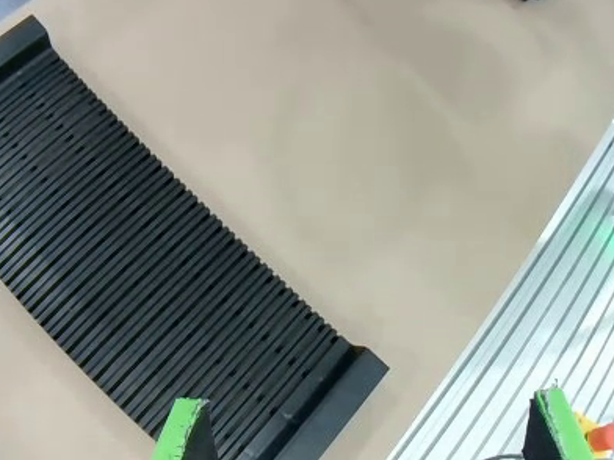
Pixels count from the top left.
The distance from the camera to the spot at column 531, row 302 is 78.7 cm.
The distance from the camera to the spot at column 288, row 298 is 50.3 cm.
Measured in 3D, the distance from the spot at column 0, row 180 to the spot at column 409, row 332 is 41.4 cm.
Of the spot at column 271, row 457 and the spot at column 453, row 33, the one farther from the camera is the spot at column 453, row 33.
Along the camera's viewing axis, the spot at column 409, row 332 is 55.0 cm out.
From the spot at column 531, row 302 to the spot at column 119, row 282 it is 58.9 cm.
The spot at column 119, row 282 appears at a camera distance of 46.7 cm.
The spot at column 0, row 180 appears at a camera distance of 46.0 cm.
